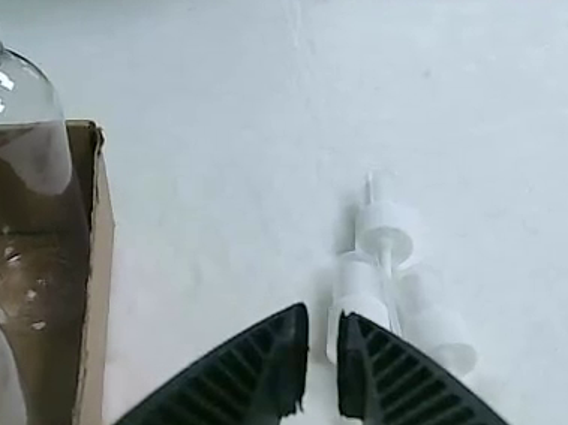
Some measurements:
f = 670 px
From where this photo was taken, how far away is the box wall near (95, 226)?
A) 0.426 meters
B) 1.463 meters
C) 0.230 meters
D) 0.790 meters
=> C)
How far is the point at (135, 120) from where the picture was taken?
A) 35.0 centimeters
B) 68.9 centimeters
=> A)
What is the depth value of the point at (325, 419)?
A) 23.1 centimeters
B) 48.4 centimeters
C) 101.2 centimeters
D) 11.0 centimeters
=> A)
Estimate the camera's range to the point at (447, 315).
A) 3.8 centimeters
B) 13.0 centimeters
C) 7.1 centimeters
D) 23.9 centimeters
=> D)
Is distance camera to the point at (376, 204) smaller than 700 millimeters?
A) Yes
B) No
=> A)
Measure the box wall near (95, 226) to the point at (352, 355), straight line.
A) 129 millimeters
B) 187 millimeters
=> A)
